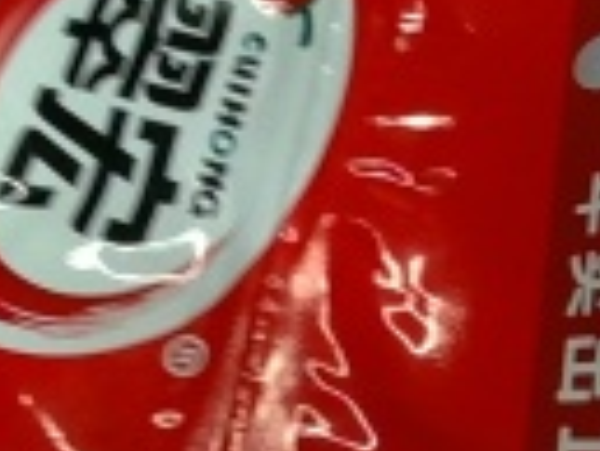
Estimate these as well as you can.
[request] At which pixel can you see the pouch, and how far away, in mm?
[reply] x=169, y=141, 137 mm
